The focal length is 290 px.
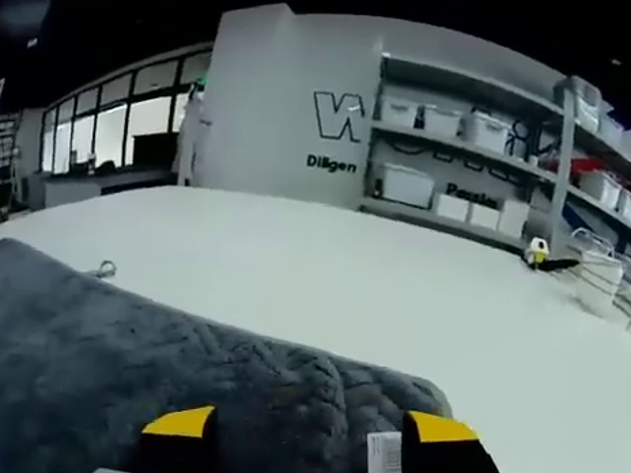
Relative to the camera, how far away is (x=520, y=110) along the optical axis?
185.2 cm

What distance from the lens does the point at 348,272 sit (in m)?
0.375

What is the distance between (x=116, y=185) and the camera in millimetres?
2019

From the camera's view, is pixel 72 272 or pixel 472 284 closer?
pixel 72 272

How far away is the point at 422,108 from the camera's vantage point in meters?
1.939

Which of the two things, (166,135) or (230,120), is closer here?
(230,120)

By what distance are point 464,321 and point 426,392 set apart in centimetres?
15.6

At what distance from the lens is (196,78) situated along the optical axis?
127.50 inches

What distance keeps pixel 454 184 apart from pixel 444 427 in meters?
2.609

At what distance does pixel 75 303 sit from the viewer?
7.30 inches

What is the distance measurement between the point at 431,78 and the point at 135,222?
2.320 m

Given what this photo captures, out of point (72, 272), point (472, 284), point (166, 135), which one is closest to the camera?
point (72, 272)

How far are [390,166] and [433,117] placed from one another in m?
0.507

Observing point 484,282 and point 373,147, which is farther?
point 373,147

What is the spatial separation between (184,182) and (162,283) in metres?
2.519

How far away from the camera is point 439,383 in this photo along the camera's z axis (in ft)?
0.576

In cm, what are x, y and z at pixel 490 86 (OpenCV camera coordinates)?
(128.5, -118.5, 164.5)

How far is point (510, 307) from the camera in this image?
0.341 m

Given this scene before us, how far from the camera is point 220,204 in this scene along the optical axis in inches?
29.48

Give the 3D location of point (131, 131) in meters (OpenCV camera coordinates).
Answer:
(-2.818, -1.789, 3.629)

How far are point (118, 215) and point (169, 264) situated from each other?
0.350 m

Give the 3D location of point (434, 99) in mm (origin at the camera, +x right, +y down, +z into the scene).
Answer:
(1052, -1264, 2222)

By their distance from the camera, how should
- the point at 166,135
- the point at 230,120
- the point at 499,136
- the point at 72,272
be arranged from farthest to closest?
the point at 166,135 → the point at 230,120 → the point at 499,136 → the point at 72,272
